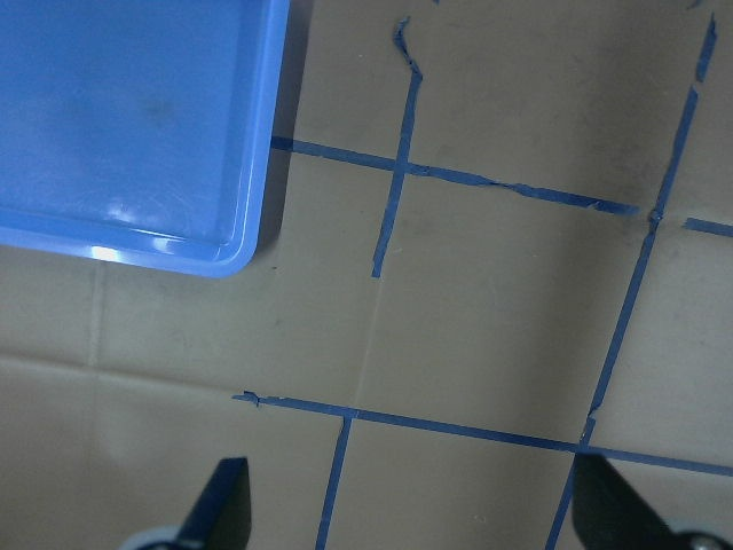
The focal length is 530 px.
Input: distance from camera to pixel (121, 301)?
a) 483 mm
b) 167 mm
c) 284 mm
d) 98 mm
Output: a
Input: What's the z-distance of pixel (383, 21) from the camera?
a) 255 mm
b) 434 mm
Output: b
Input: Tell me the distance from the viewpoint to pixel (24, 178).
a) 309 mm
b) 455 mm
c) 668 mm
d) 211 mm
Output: b
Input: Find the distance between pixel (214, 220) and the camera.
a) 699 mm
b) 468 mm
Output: b
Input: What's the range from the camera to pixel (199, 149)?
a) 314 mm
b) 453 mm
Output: b
